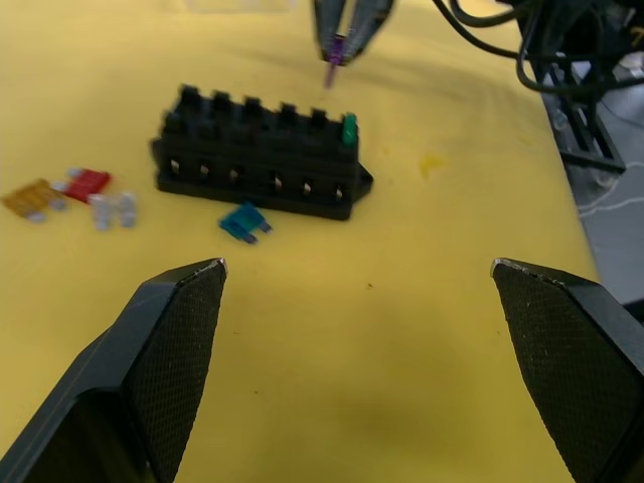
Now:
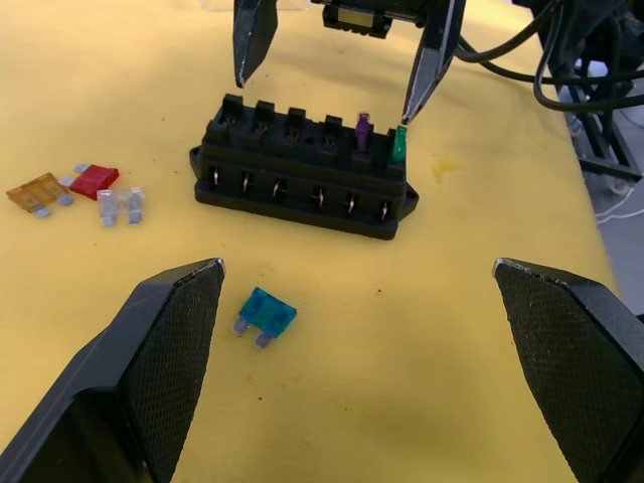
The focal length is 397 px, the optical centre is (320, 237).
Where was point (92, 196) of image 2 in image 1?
[84, 200]
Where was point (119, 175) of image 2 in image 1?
[110, 178]
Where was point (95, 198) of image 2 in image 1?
[87, 202]
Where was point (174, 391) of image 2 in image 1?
on the gripper
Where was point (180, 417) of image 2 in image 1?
on the gripper
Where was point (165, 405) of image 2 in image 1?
on the gripper
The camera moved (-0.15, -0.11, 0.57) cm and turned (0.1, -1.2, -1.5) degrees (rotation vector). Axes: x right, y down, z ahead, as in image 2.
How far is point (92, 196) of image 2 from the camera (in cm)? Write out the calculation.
Match in image 1: (84, 200)
Lens distortion: small
Corrected for the turn = (84, 200) rotated by (-0.1, 1.2, 1.5) degrees = (96, 195)
Shift in x = 96 - 92 = 4 px, too small to triangulate
Depth ≈ 17.1 cm
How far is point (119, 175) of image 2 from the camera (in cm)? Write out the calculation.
Match in image 1: (110, 178)
Lens distortion: small
Corrected for the turn = (110, 178) rotated by (-0.1, 1.2, 1.5) degrees = (122, 174)
Shift in x = 122 - 119 = 3 px, too small to triangulate
Depth ≈ 18.2 cm
